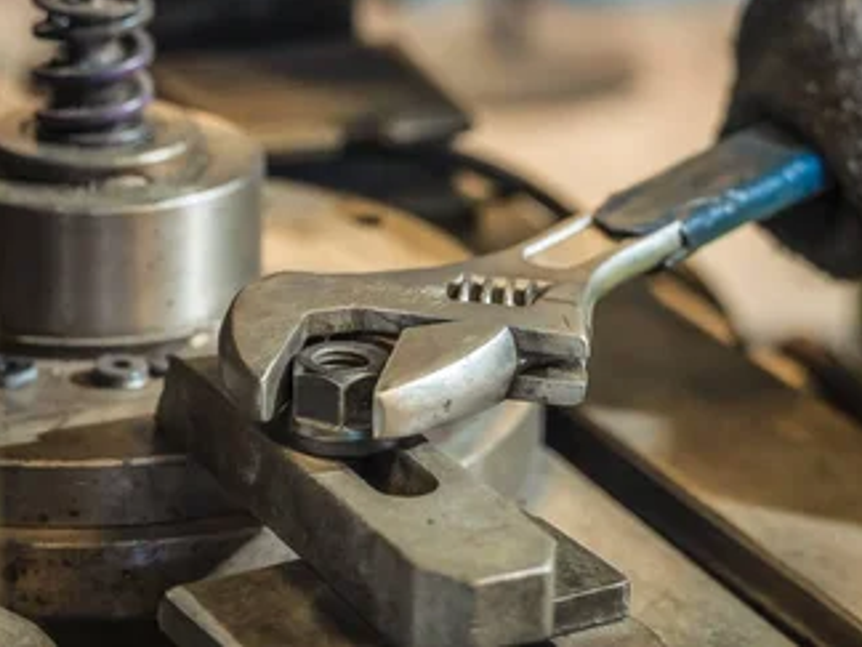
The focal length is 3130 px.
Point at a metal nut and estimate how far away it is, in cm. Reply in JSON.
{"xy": [336, 398], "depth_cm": 79.7}
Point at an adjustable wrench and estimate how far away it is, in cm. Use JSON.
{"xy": [506, 294], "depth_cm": 86.2}
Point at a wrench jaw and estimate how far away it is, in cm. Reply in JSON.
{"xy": [424, 350], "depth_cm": 81.2}
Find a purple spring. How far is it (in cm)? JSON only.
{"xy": [94, 59], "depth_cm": 90.4}
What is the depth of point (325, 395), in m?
0.799
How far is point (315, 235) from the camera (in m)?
1.011
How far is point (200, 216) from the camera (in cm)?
89.4
